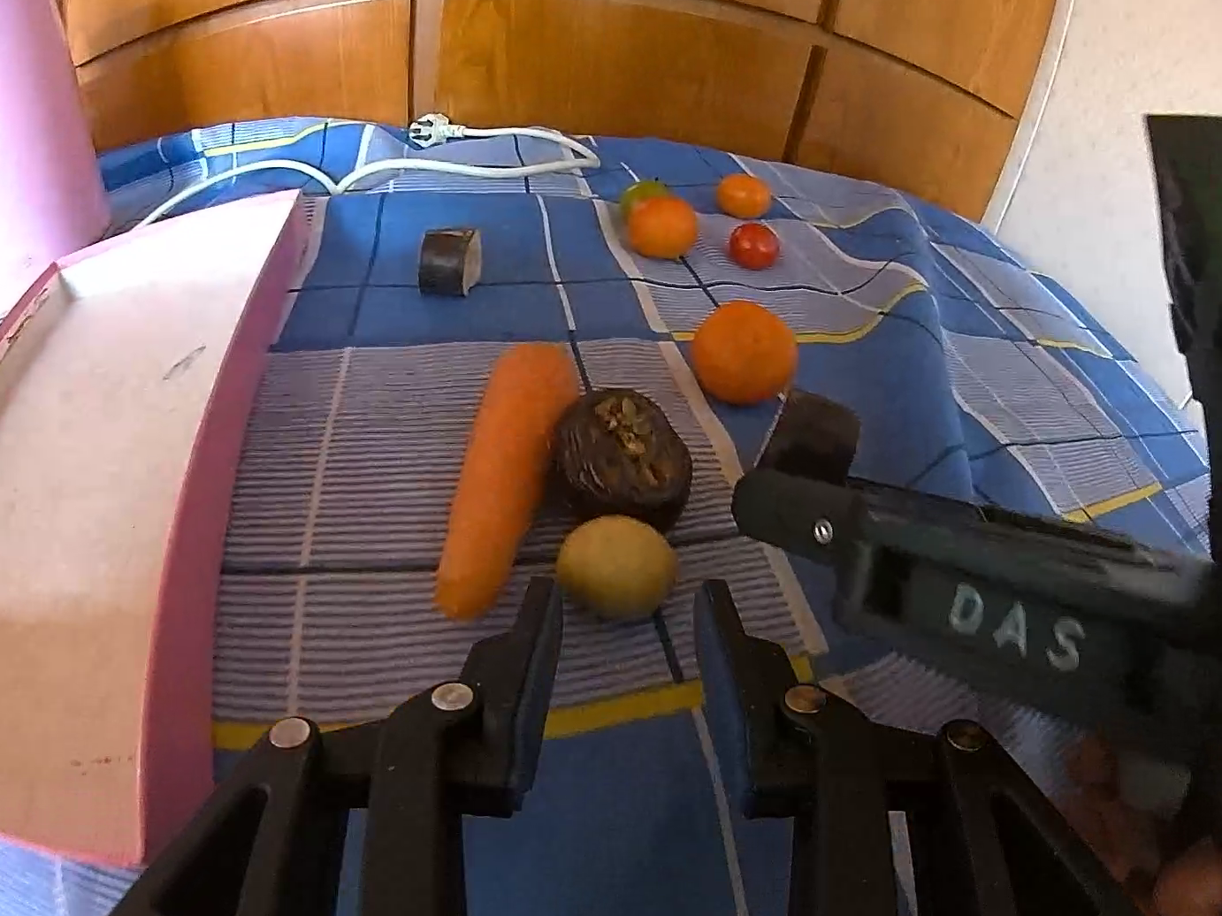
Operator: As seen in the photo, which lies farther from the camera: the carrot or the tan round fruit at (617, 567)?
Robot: I'd go with the carrot.
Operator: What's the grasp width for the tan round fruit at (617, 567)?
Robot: Roughly 0.028 m.
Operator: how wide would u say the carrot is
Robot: My estimate is 0.022 m.
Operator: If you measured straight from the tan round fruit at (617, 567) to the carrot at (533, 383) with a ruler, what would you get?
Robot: Around 0.064 m, point to point.
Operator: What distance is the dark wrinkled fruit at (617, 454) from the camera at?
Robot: About 0.140 m from the camera.
